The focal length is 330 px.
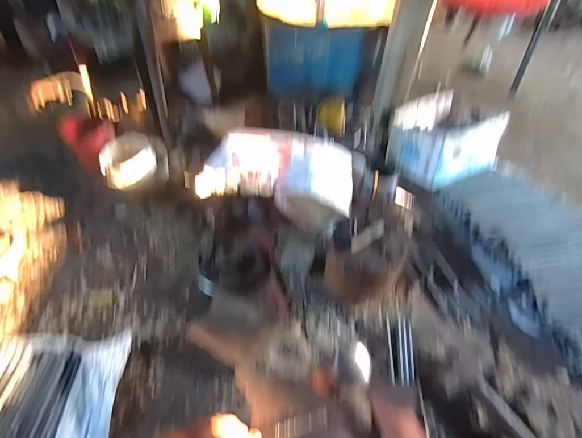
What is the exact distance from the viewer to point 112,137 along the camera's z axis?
3.691 ft

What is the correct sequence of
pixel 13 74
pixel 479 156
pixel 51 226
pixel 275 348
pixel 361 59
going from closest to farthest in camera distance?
1. pixel 275 348
2. pixel 51 226
3. pixel 479 156
4. pixel 361 59
5. pixel 13 74

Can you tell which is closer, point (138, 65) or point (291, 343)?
point (291, 343)

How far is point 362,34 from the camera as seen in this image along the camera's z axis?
124.2 centimetres

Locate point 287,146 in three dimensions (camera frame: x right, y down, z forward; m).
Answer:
(-0.014, -0.220, 1.008)

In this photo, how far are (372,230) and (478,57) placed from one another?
183.8 cm

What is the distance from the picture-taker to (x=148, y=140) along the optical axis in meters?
1.179

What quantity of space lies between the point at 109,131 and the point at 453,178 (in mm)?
1210

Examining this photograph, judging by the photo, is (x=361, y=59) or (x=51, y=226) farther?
(x=361, y=59)

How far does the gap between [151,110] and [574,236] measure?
1.412 metres

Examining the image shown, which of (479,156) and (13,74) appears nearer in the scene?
(479,156)

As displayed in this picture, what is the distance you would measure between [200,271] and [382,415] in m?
0.688

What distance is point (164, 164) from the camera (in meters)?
1.151

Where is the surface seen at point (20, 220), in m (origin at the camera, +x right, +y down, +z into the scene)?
(-0.871, 0.007, 1.027)

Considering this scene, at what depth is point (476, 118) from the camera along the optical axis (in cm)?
127.8

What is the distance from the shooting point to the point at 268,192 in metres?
0.961

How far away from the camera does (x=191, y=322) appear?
86.4cm

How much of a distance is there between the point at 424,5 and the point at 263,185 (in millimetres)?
719

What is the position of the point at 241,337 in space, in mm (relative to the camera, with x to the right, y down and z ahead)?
(-125, 296, 823)

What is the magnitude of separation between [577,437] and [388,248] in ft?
1.720

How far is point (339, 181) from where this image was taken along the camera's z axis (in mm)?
1037

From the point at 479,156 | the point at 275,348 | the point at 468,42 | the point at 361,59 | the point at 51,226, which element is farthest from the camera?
the point at 468,42

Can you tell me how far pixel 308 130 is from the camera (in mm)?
1224
